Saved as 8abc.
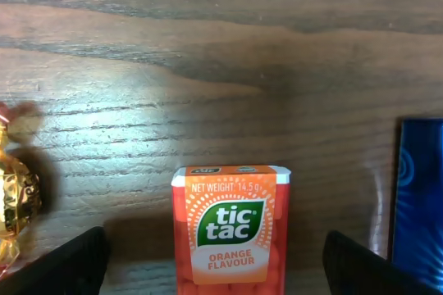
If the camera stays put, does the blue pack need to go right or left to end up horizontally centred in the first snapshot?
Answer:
left
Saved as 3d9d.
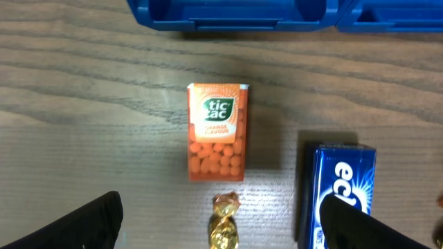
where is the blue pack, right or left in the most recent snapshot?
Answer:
right
